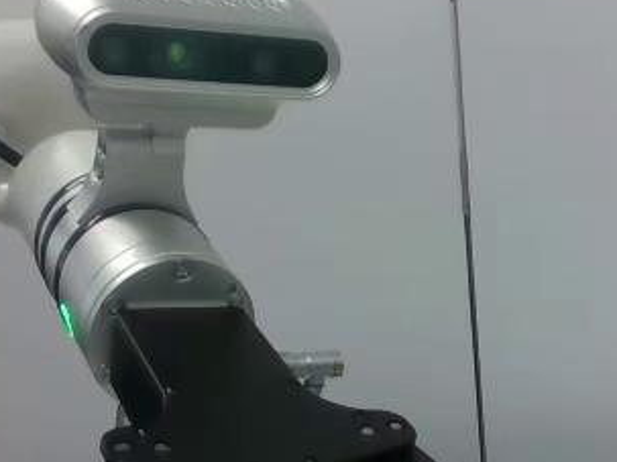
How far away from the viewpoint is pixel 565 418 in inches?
33.83

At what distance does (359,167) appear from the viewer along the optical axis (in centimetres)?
83.6

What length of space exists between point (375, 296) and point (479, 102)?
14.9 centimetres

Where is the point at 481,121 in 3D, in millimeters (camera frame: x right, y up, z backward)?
(116, 74, -831)

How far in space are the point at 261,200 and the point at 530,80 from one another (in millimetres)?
197

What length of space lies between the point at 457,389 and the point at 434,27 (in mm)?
249

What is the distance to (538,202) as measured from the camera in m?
0.838

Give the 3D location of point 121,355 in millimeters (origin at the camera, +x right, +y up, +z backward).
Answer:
(-59, -39, -391)

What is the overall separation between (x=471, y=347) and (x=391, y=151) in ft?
0.485

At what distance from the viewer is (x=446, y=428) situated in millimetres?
861

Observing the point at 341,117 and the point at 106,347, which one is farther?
the point at 341,117

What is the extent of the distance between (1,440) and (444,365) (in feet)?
1.016

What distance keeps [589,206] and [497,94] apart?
0.326ft

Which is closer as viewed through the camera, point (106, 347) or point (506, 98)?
point (106, 347)

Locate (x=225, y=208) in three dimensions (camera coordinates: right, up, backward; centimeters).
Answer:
(-5.7, 1.5, -84.0)

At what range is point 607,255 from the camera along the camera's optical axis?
33.17 inches

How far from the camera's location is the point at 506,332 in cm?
85.2

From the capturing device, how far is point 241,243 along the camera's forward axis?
2.767ft

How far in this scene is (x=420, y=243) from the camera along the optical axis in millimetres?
843

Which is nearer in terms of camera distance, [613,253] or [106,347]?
[106,347]

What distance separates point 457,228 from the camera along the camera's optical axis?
84.1 cm
